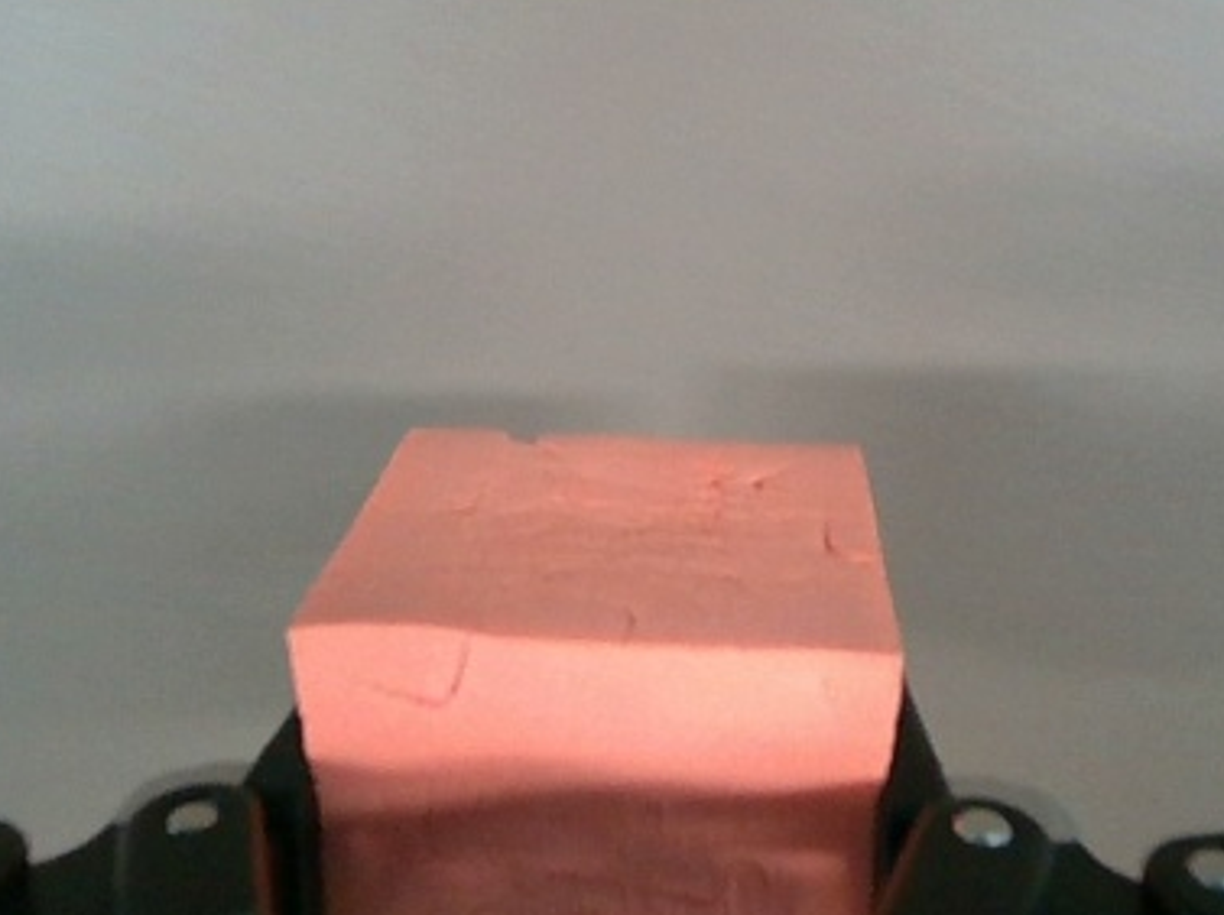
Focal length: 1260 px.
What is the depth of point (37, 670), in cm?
28.9
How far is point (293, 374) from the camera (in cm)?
27.9
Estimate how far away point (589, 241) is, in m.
0.274
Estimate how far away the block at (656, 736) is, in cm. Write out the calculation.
Real size ≈ 5.9 cm
Edge pixels: (306, 736), (891, 736)
Apparent size = 891 - 306 = 585 px
Depth = focal length × real size / apparent size = 1260 × 5.9 / 585 = 12.7 cm
